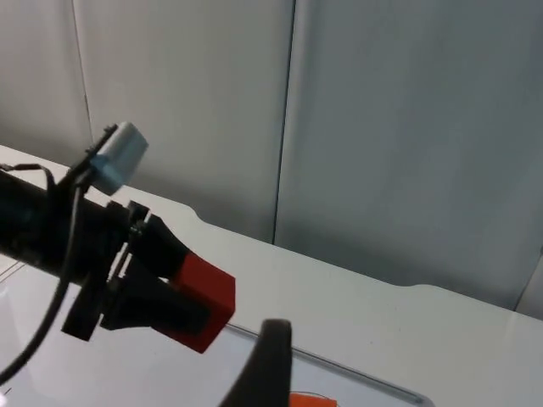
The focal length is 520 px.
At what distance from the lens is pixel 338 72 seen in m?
0.70

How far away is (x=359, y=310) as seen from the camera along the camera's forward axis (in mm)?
723

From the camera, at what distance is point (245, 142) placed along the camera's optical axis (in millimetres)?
835

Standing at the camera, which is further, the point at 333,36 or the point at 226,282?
the point at 333,36

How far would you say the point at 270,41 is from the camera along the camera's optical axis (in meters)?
0.72

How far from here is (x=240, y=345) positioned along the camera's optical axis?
2.122ft

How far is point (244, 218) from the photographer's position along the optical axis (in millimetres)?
919

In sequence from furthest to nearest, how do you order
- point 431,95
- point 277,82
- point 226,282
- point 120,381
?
point 277,82, point 431,95, point 120,381, point 226,282

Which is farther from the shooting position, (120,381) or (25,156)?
(25,156)

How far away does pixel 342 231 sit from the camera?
2.750ft

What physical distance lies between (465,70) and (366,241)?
30.4 centimetres

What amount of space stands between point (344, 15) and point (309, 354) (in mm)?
430

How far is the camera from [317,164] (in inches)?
31.19

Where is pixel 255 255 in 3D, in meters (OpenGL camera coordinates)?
(-0.023, -0.058, -0.807)

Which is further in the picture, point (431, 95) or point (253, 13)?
point (253, 13)

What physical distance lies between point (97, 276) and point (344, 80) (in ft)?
1.54

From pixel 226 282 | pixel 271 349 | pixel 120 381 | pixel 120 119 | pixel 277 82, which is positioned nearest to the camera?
pixel 271 349

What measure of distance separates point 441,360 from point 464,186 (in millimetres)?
235

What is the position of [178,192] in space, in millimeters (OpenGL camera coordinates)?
(-171, 49, -963)

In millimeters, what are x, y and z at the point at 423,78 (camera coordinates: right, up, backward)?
(193, 177, -655)

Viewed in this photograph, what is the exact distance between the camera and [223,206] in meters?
0.93

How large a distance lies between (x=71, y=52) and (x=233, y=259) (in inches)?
18.27

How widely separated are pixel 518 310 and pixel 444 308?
12.5 centimetres
